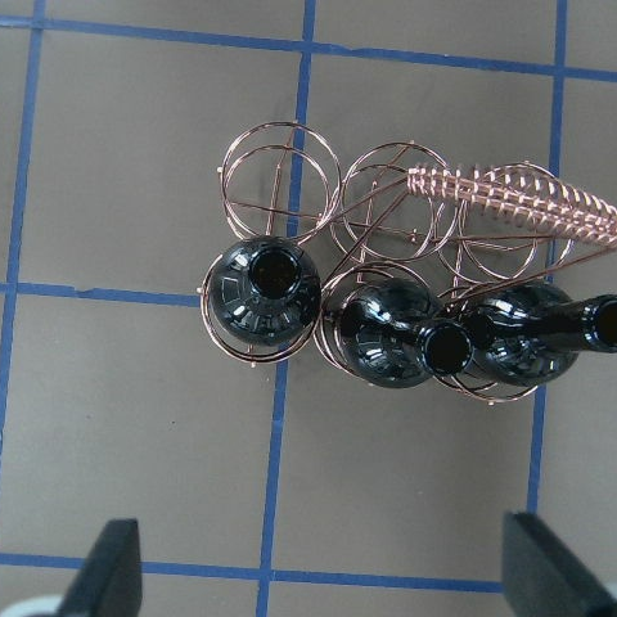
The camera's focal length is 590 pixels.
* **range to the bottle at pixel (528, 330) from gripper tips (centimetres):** 24
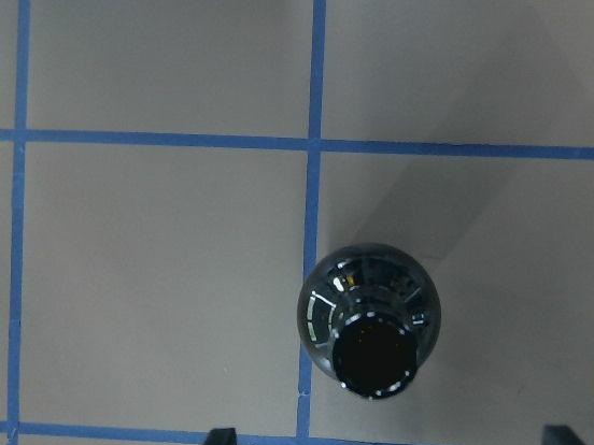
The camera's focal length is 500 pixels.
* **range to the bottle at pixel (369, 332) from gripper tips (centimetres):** 4
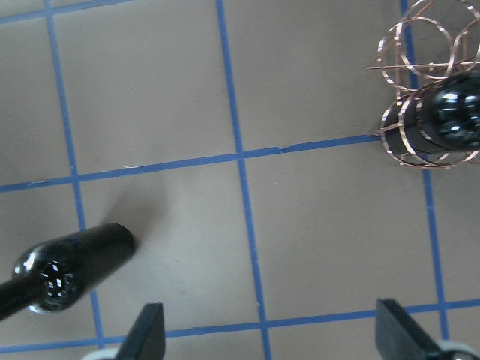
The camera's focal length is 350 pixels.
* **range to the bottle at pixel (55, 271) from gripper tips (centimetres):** 26
